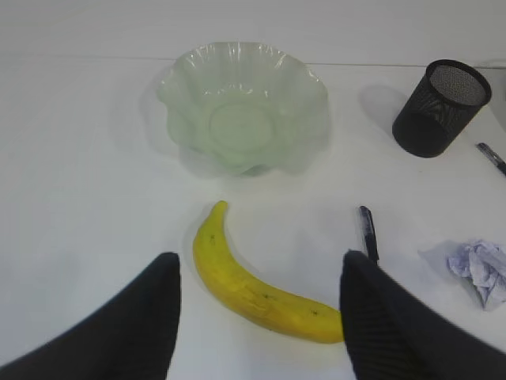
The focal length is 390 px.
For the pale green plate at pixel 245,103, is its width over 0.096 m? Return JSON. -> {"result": true}
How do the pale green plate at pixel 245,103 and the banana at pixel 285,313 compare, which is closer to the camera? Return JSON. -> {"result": "banana"}
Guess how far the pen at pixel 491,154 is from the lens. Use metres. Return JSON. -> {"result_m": 0.559}
